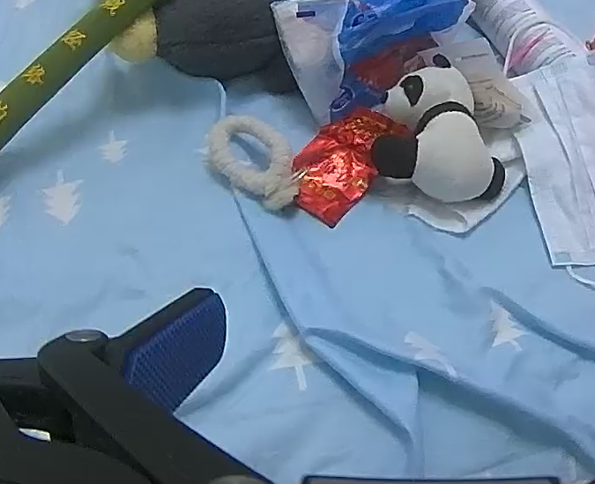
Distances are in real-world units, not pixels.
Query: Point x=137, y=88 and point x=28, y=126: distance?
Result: approx 9.3 cm
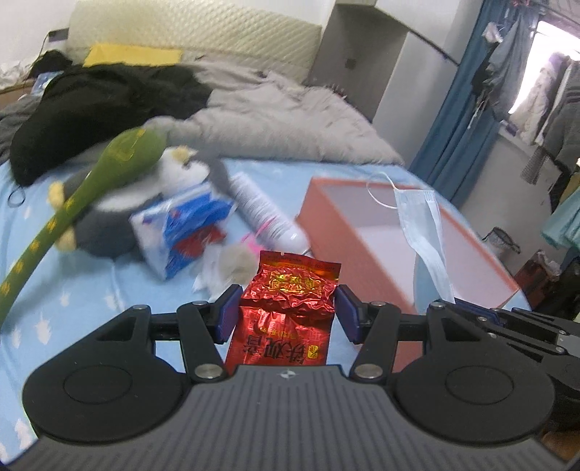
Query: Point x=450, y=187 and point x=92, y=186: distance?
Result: approx 248.7 cm
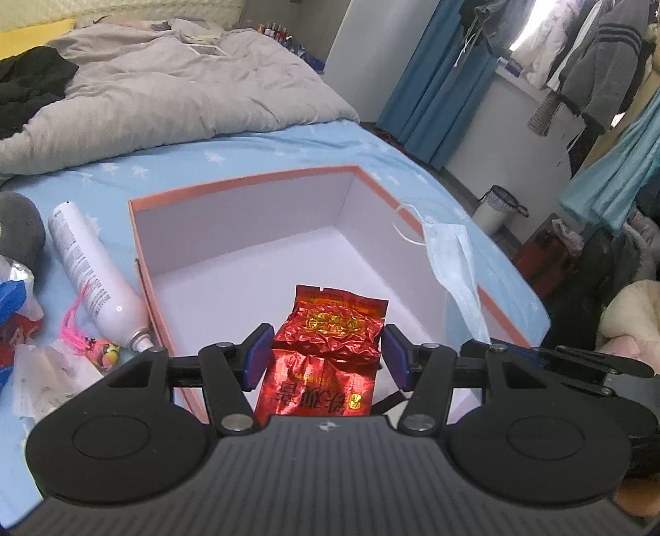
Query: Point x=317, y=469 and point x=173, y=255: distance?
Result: approx 33.0 cm
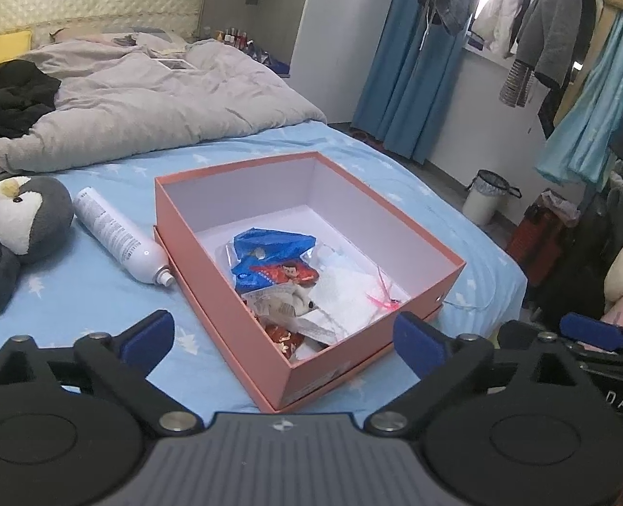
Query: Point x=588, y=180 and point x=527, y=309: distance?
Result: approx 87.5 cm
